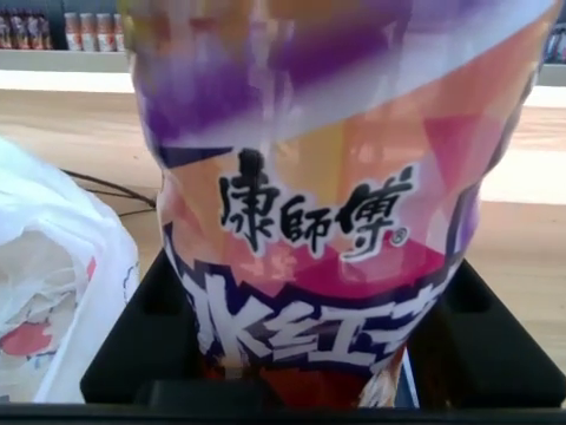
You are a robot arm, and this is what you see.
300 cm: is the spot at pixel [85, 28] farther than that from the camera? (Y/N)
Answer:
N
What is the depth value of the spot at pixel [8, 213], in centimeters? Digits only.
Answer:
24.4
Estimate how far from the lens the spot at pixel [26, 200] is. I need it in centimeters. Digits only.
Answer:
23.8
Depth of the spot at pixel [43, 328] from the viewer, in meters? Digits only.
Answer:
0.247
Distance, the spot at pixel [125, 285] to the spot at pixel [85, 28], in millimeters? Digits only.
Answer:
1591
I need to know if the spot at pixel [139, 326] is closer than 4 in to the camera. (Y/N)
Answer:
Y
